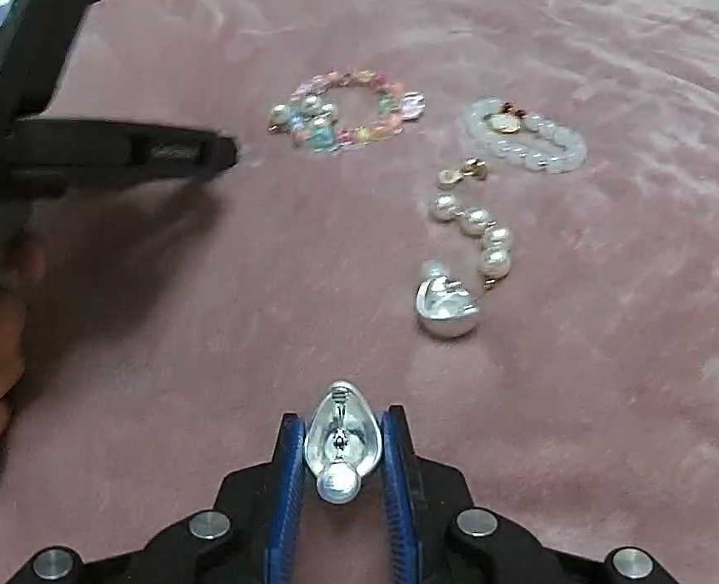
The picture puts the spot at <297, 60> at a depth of 12 inches.
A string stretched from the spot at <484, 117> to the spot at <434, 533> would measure 9 inches.
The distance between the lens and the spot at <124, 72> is 12 inches.
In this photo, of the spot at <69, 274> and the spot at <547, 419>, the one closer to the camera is the spot at <547, 419>.
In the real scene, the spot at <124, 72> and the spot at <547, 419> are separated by 13 inches, point to point.
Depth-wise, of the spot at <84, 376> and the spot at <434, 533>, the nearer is the spot at <434, 533>.
